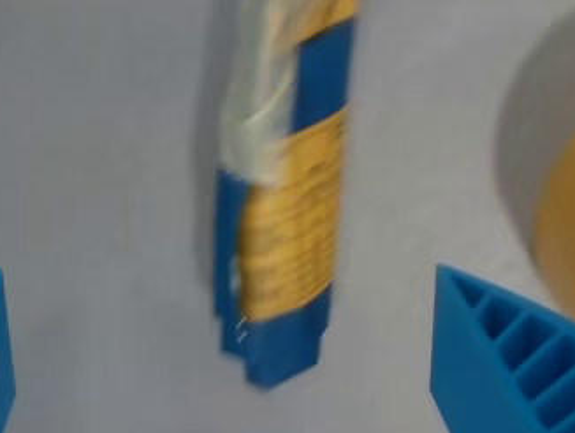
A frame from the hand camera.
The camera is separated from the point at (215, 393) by 33 centimeters.
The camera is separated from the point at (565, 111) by 31 centimeters.
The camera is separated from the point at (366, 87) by 30 centimeters.
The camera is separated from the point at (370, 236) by 32 centimeters.
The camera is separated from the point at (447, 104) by 30 centimeters.
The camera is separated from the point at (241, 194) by 27 centimeters.
